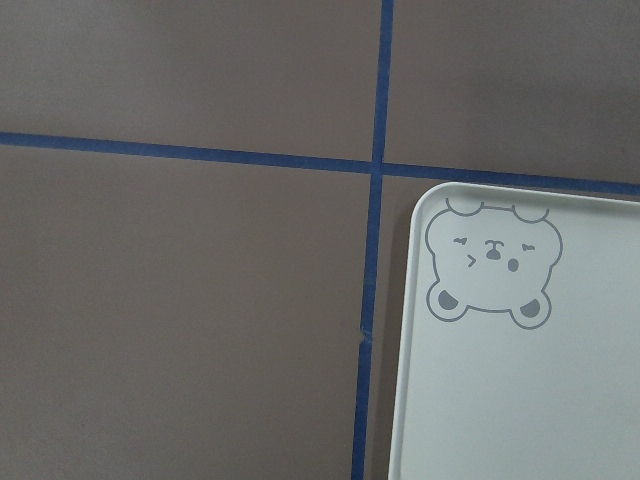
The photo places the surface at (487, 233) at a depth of 38 centimeters.
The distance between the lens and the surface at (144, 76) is 37 centimeters.
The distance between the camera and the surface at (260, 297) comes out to 37 centimeters.
